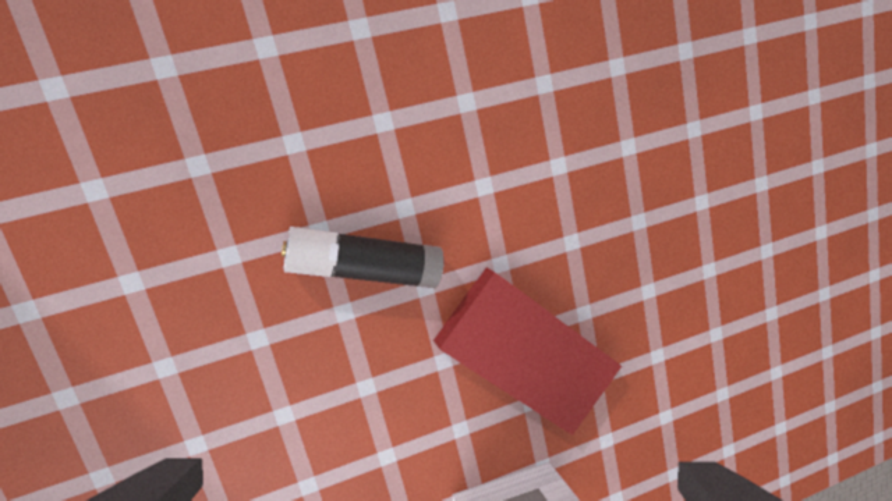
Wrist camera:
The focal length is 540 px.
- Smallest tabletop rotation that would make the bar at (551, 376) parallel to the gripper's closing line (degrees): 38
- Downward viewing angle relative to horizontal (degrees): 71
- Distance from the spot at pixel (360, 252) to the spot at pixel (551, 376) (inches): 3
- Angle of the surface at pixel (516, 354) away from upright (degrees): 90
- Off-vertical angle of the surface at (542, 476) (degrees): 0
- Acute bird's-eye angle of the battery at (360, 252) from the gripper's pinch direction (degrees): 11
